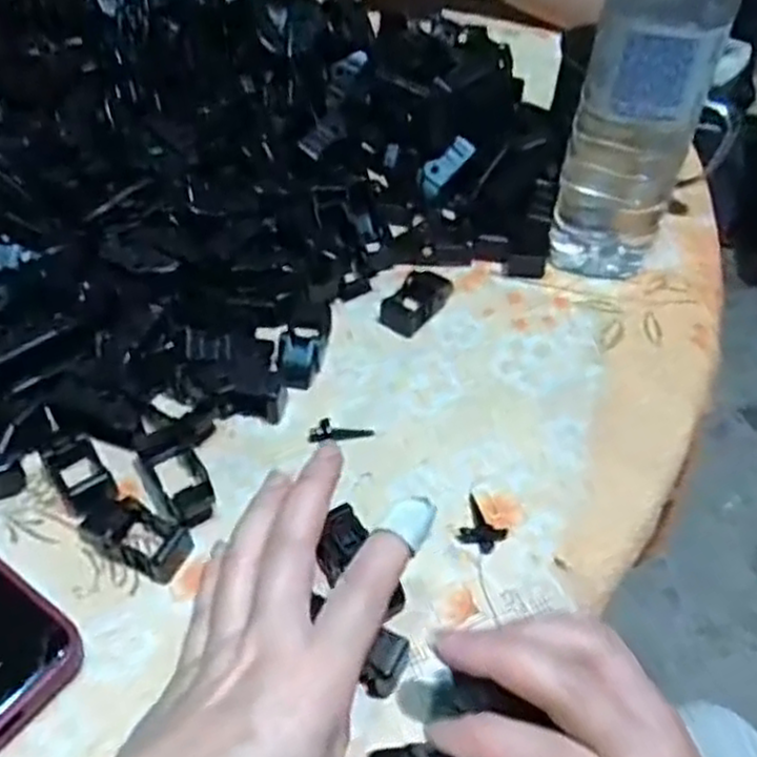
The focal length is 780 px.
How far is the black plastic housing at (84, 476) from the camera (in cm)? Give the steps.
Opposite edges: (58, 440), (97, 506)
Physical size ≈ 3.5 cm
Apparent size = √((97 − 58)² + (506 − 440)²) = 77 px
Distance from the camera = focal length × physical size / apparent size = 780 × 3.5 / 77 = 35.5 cm
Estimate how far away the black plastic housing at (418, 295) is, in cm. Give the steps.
Opposite edges: (440, 275), (389, 328)
Physical size ≈ 4.2 cm
Apparent size = √((440 − 389)² + (328 − 275)²) = 74 px
Distance from the camera = focal length × physical size / apparent size = 780 × 4.2 / 74 = 44.3 cm
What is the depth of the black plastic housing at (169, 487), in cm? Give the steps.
Opposite edges: (155, 452), (193, 528)
Physical size ≈ 3.9 cm
Apparent size = √((193 − 155)² + (528 − 452)²) = 85 px
Distance from the camera = focal length × physical size / apparent size = 780 × 3.9 / 85 = 35.8 cm
